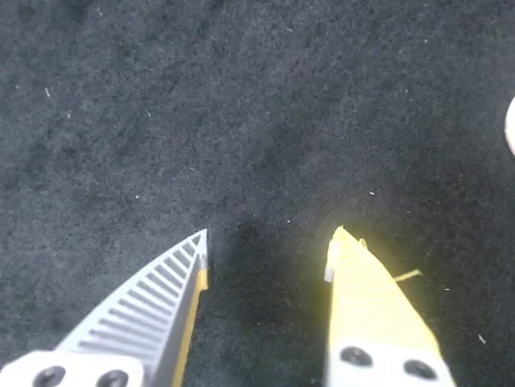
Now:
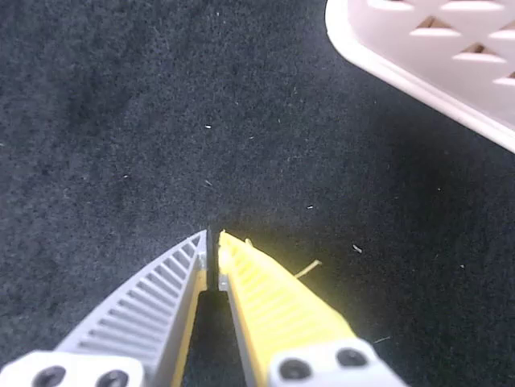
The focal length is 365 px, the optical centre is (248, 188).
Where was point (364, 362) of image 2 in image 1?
on the gripper
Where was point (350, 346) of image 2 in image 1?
on the gripper
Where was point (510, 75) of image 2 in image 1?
out of view
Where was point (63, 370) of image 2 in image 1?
on the gripper
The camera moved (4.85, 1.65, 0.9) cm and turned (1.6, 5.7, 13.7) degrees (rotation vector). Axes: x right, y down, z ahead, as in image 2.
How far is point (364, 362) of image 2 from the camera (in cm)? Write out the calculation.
In image 1: it moves with the camera, so can't triangulate
Depth by eye ≈ 7.5 cm
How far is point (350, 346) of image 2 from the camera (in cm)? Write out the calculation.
In image 1: it moves with the camera, so can't triangulate
Depth by eye ≈ 7.7 cm
